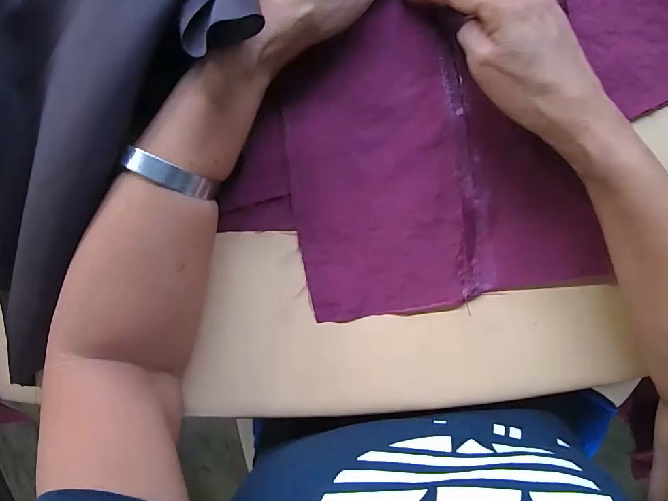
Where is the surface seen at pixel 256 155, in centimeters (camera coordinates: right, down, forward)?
(-4.3, -5.2, 22.3)

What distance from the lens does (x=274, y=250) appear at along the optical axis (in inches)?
9.09

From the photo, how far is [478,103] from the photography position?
207 mm

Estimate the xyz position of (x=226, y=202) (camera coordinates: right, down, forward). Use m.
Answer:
(-0.060, -0.027, 0.228)

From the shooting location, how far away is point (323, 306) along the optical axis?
0.231 m

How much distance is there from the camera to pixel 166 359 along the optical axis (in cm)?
20.9

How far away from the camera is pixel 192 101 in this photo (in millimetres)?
176

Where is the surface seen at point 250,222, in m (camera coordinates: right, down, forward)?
(-0.046, -0.016, 0.230)

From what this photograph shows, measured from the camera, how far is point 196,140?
7.09 inches

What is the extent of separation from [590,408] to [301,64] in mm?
388

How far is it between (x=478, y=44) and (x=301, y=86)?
9.6 cm

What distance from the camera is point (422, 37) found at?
0.210 m

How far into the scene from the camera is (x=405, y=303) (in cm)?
22.6

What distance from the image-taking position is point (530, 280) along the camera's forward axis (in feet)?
0.715
